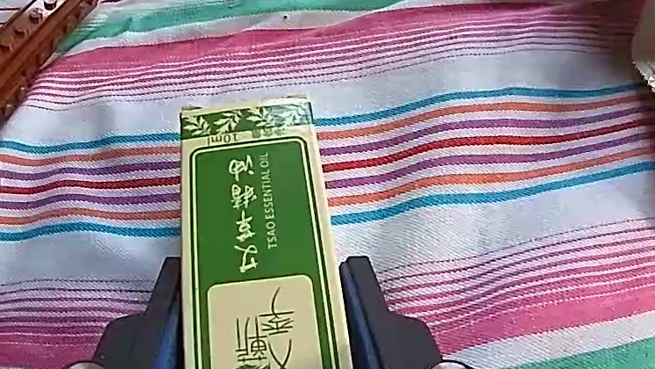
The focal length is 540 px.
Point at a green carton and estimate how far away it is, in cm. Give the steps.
Pixel: (261, 262)
Edges: (182, 268), (334, 258)
Size in the image = √((334 − 182)² + (268 − 258)²) = 152 px
Actual size ≈ 2.9 cm
Distance = focal length × actual size ÷ size in the image = 540 × 2.9 ÷ 152 = 10.3 cm
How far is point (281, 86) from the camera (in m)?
0.160
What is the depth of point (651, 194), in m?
0.120
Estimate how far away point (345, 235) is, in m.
0.130
